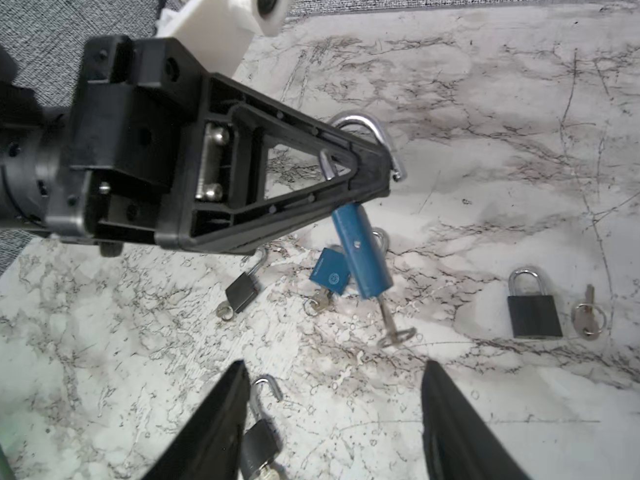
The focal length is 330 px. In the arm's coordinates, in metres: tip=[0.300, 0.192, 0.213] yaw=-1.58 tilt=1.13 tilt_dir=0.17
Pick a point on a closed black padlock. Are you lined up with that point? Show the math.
Closed black padlock: at (533, 309)
Going straight down, the gripper lands at: (424, 419)
Error right in the image: about 0.093 m
Error up in the image: about 0.063 m
Image right, in the arm's axes = (cos(yaw), sin(yaw)) = (cos(-1.58), sin(-1.58)) = (-0.009, -1.000)
Image up, in the arm's axes = (-sin(yaw), cos(yaw)) = (1.000, -0.009)
Move = error right * image right + error up * image up = 0.093 * (-0.009, -1.000) + 0.063 * (1.000, -0.009) = (0.062, -0.094) m
Goal = tip + move = (0.300, 0.192) + (0.062, -0.094) = (0.362, 0.098) m
Length of the move = sqrt(0.062^2 + (-0.094)^2) = 0.113 m
Lined up (within 0.02 m)? 0.113 >= 0.02, so no
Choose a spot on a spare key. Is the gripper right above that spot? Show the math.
Spare key: at (587, 314)
Going straight down, the gripper lands at: (424, 419)
Error right in the image: about 0.128 m
Error up in the image: about 0.057 m
Image right, in the arm's axes = (cos(yaw), sin(yaw)) = (cos(-1.58), sin(-1.58)) = (-0.009, -1.000)
Image up, in the arm's axes = (-sin(yaw), cos(yaw)) = (1.000, -0.009)
Move = error right * image right + error up * image up = 0.128 * (-0.009, -1.000) + 0.057 * (1.000, -0.009) = (0.056, -0.129) m
Goal = tip + move = (0.300, 0.192) + (0.056, -0.129) = (0.356, 0.063) m
Length of the move = sqrt(0.056^2 + (-0.129)^2) = 0.141 m
Lined up (within 0.02 m)? 0.141 >= 0.02, so no
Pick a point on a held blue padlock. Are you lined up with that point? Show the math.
Held blue padlock: at (363, 250)
Going straight down, the gripper lands at: (424, 419)
Error right in the image: about 0.009 m (as if seen from straight overhead; perspective puts the point's pixel left of the landing spot)
Error up in the image: about 0.042 m
Image right, in the arm's axes = (cos(yaw), sin(yaw)) = (cos(-1.58), sin(-1.58)) = (-0.009, -1.000)
Image up, in the arm's axes = (-sin(yaw), cos(yaw)) = (1.000, -0.009)
Move = error right * image right + error up * image up = 0.009 * (-0.009, -1.000) + 0.042 * (1.000, -0.009) = (0.042, -0.009) m
Goal = tip + move = (0.300, 0.192) + (0.042, -0.009) = (0.342, 0.183) m
Length of the move = sqrt(0.042^2 + (-0.009)^2) = 0.043 m
Lined up (within 0.02 m)? 0.043 >= 0.02, so no
